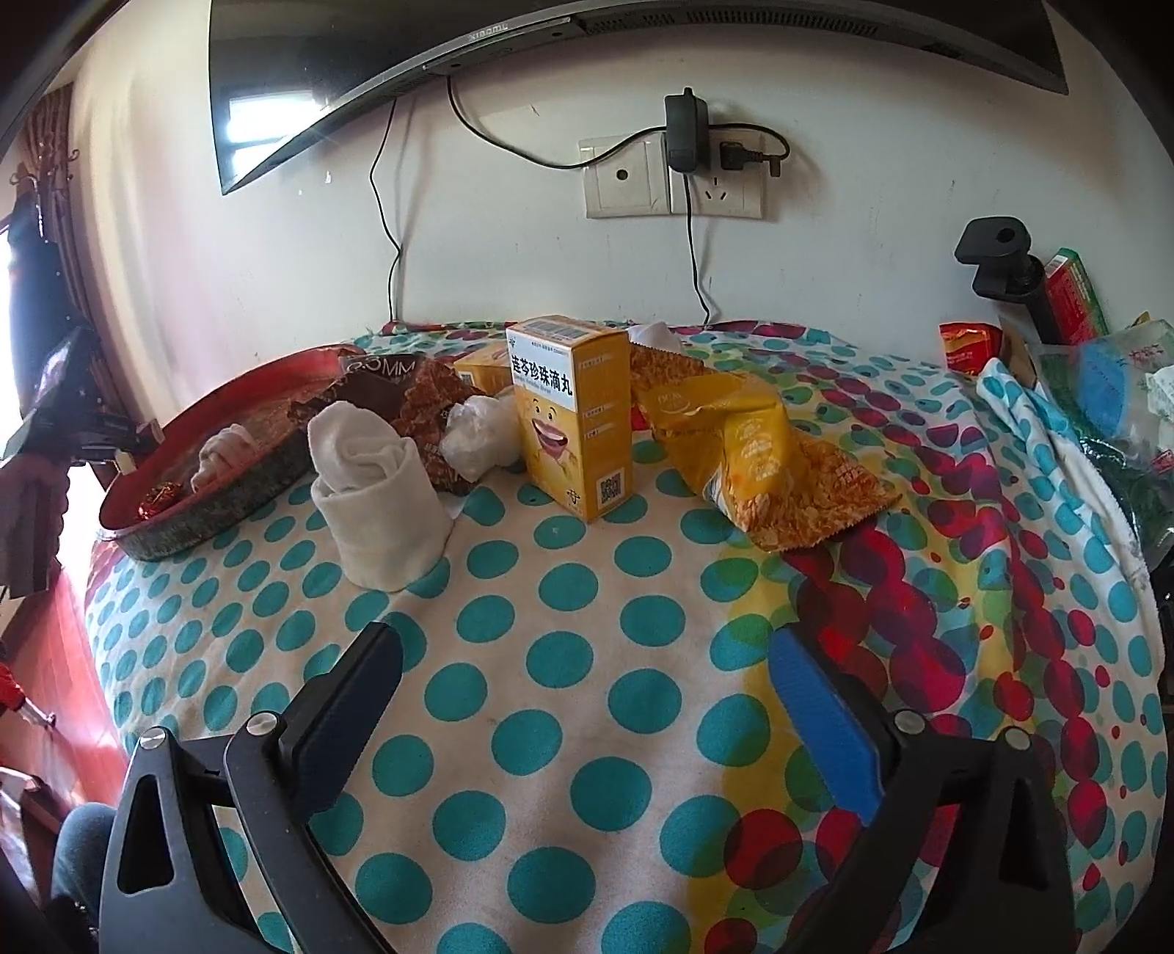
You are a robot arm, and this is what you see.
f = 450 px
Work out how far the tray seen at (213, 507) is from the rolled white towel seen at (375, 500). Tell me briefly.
~17.3 cm

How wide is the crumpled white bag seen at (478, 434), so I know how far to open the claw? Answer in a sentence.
I'd estimate 4.3 cm.

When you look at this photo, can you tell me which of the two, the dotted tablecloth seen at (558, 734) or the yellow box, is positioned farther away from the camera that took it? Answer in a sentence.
The yellow box is further.

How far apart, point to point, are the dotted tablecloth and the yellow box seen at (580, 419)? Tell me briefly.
Approximately 11.9 cm.

